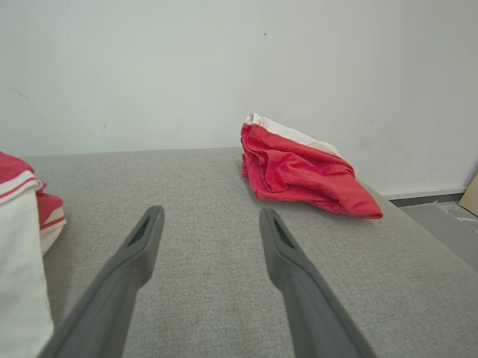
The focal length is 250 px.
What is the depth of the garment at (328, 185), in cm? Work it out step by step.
True span ≈ 16.9 cm
Opposite edges: (243, 150), (378, 206)
Span in pixels = √((378 - 243)² + (206 - 150)²) = 146 px
Depth = focal length · true span / span in pixels = 250 · 16.9 / 146 = 28.9 cm
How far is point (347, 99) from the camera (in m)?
0.667
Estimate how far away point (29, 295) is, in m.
0.168
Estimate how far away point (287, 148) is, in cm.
33.3
